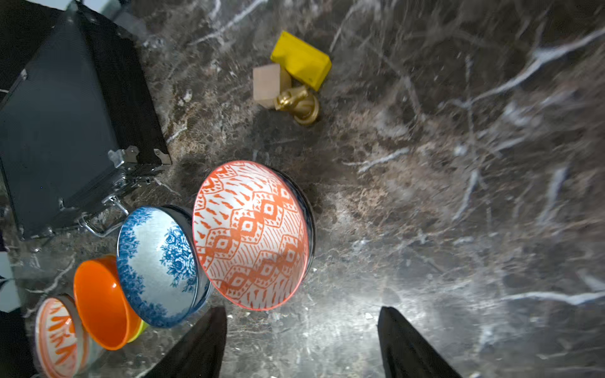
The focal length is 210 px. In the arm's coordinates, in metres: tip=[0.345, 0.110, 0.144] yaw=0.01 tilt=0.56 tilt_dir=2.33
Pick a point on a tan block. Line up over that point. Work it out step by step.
Tan block: pixel (272, 80)
Where the gripper would land: (352, 239)
Error right in the image ≈ -0.075 m
Error up in the image ≈ 0.147 m
Image right, in the arm's axes = (cos(yaw), sin(yaw)) = (cos(0.01), sin(0.01)) = (1.000, 0.010)
Image up, in the arm's axes = (-sin(yaw), cos(yaw)) = (-0.010, 1.000)
Move = error right · image right + error up · image up = -0.075 · (1.000, 0.010) + 0.147 · (-0.010, 1.000) = (-0.076, 0.146) m
Goal = tip + move = (0.345, 0.110) + (-0.076, 0.146) = (0.269, 0.256) m
Distance to move = √((-0.076)² + 0.146²) = 0.165 m
Already lined up (within 0.02 m)? 0.165 ≥ 0.02, so no
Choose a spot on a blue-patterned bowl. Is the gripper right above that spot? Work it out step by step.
Blue-patterned bowl: pixel (156, 260)
Where the gripper would land: (352, 239)
Error right in the image ≈ -0.223 m
Error up in the image ≈ -0.036 m
Image right, in the arm's axes = (cos(yaw), sin(yaw)) = (cos(0.01), sin(0.01)) = (1.000, 0.010)
Image up, in the arm's axes = (-sin(yaw), cos(yaw)) = (-0.010, 1.000)
Move = error right · image right + error up · image up = -0.223 · (1.000, 0.010) + (-0.036) · (-0.010, 1.000) = (-0.223, -0.038) m
Goal = tip + move = (0.345, 0.110) + (-0.223, -0.038) = (0.122, 0.072) m
Distance to move = √((-0.223)² + (-0.038)²) = 0.226 m
Lined up (within 0.02 m)? 0.226 ≥ 0.02, so no
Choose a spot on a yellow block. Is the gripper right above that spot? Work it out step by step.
Yellow block: pixel (303, 60)
Where the gripper would land: (352, 239)
Error right in the image ≈ -0.048 m
Error up in the image ≈ 0.166 m
Image right, in the arm's axes = (cos(yaw), sin(yaw)) = (cos(0.01), sin(0.01)) = (1.000, 0.010)
Image up, in the arm's axes = (-sin(yaw), cos(yaw)) = (-0.010, 1.000)
Move = error right · image right + error up · image up = -0.048 · (1.000, 0.010) + 0.166 · (-0.010, 1.000) = (-0.050, 0.166) m
Goal = tip + move = (0.345, 0.110) + (-0.050, 0.166) = (0.295, 0.276) m
Distance to move = √((-0.050)² + 0.166²) = 0.173 m
Lined up (within 0.02 m)? 0.173 ≥ 0.02, so no
